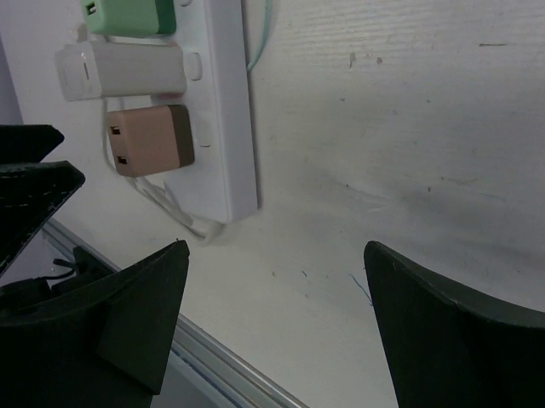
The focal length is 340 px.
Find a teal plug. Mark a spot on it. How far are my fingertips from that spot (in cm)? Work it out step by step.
Where the fingertips would meet: pixel (276, 249), depth ≈ 14.9 cm
Teal plug: pixel (139, 19), depth ≈ 18.7 cm
Forward = object depth − fingertip depth = 18.7 − 14.9 = 3.8 cm
Right of the fingertips ≈ -7.8 cm
Down from the fingertips ≈ -12.6 cm
Total distance = √(forward² + right² + down²) = √(3.8² + (-7.8)² + (-12.6)²) = 15.3 cm
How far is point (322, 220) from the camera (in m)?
0.215
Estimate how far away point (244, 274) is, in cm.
28.5
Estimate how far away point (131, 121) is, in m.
0.196
